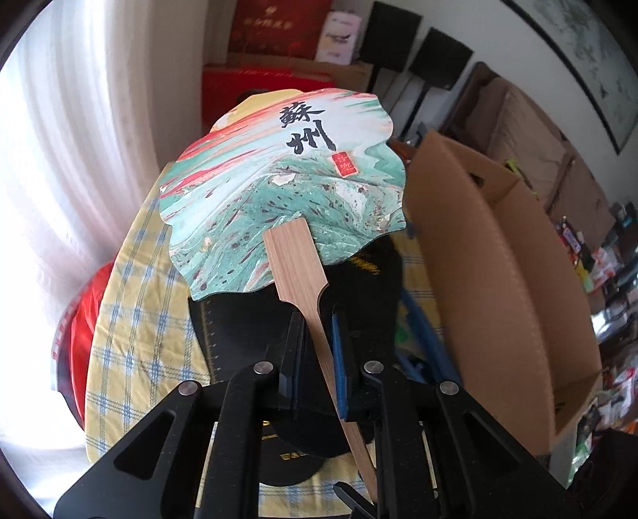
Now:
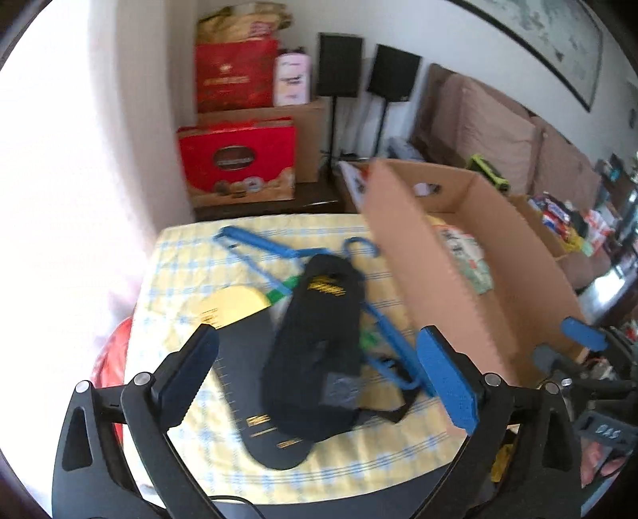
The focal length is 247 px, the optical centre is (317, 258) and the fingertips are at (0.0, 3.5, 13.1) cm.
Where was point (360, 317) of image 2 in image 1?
[397, 307]
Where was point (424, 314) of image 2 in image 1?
[462, 312]
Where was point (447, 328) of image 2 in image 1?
[491, 332]
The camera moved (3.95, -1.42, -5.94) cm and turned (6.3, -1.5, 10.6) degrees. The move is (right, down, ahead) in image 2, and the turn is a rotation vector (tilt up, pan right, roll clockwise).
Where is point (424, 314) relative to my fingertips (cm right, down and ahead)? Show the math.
In image 1: (462, 312)
Lens distortion: too large to triangulate
Estimated depth ≈ 26.6 cm
Right of the camera ≈ 12.6 cm
Down from the camera ≈ 6.7 cm
Offset = (right, down, depth) - fingertips = (12.6, 6.7, 26.6) - (0.0, 3.5, 13.1) = (12.6, 3.2, 13.5) cm
Would closing now pinch that exact spot? no
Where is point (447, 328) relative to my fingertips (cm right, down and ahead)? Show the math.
In image 1: (491, 332)
Lens distortion: too large to triangulate
Estimated depth ≈ 22.2 cm
Right of the camera ≈ 13.5 cm
Down from the camera ≈ 7.3 cm
Offset = (right, down, depth) - fingertips = (13.5, 7.3, 22.2) - (0.0, 3.5, 13.1) = (13.5, 3.8, 9.1) cm
Would closing now pinch that exact spot? no
